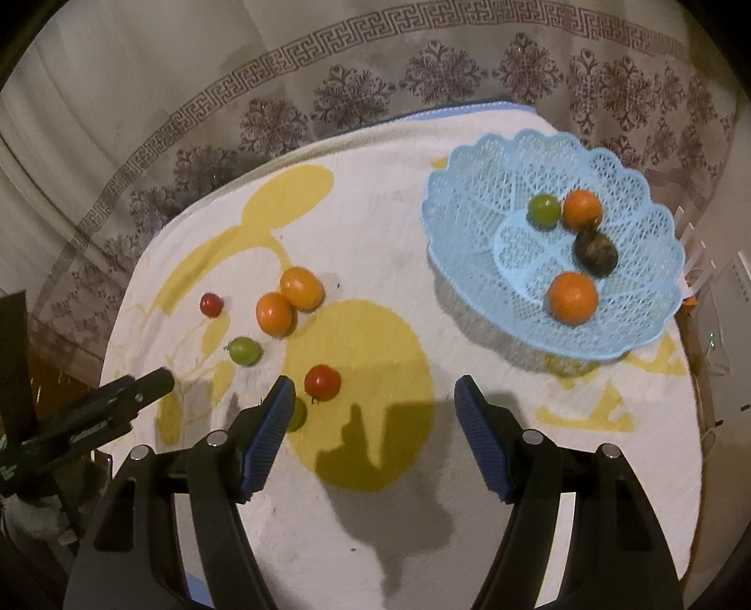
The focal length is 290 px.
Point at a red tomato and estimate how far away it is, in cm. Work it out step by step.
Position in the image: (322, 380)
Endpoints: (306, 374), (339, 391)
Size in the image = sqrt((339 - 306)^2 + (391 - 374)^2) = 37 px
True size: about 2.8 cm
Distance = focal length * true size / size in the image = 290 * 2.8 / 37 = 21.9 cm
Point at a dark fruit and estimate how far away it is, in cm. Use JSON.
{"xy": [595, 253], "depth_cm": 17.0}
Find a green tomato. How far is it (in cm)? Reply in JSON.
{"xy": [543, 206], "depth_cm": 19.9}
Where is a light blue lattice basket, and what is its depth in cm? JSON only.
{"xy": [501, 265], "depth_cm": 21.5}
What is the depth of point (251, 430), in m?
0.079
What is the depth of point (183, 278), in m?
0.359
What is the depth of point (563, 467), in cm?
5.8
